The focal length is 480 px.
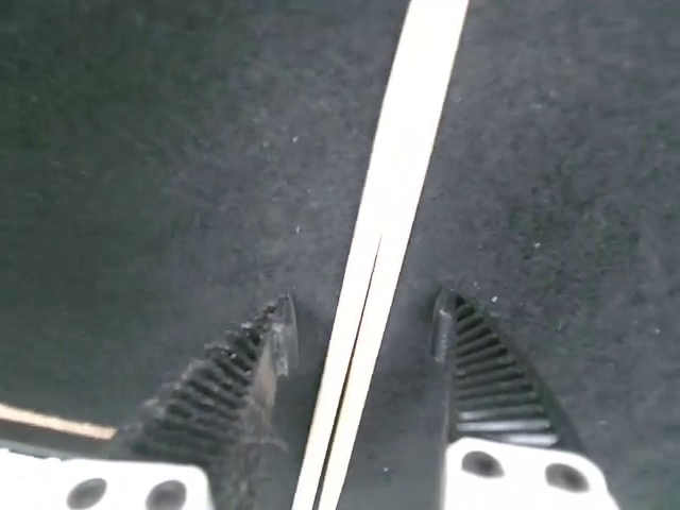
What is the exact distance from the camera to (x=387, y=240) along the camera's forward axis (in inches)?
4.60

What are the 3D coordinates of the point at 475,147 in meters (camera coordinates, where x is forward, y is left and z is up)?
(0.109, -0.032, 0.023)

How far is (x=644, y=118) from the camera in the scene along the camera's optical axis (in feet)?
0.349

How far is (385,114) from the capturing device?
0.104 m

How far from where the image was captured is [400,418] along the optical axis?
14.0 centimetres

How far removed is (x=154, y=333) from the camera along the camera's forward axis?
0.411 ft

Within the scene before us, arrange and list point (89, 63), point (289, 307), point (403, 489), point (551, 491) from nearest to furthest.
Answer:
point (551, 491)
point (89, 63)
point (289, 307)
point (403, 489)

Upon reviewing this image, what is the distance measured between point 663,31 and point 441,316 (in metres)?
0.075

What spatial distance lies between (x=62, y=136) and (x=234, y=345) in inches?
2.31

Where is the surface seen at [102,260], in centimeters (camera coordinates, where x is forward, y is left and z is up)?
(11.7, 5.6, -0.3)

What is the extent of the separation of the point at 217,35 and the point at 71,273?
67 mm

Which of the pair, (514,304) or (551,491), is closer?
(551,491)

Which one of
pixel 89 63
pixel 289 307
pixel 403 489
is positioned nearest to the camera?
pixel 89 63

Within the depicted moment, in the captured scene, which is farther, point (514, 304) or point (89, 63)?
point (514, 304)

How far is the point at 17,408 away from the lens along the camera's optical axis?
0.135 metres

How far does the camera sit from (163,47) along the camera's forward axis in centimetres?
9.8

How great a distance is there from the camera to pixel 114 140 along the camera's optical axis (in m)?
0.105

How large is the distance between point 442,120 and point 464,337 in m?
0.047

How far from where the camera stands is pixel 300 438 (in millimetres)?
142

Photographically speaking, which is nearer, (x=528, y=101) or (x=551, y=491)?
(x=551, y=491)

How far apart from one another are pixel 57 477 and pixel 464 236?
9.4cm

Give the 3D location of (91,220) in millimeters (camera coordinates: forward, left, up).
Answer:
(113, 56, 7)
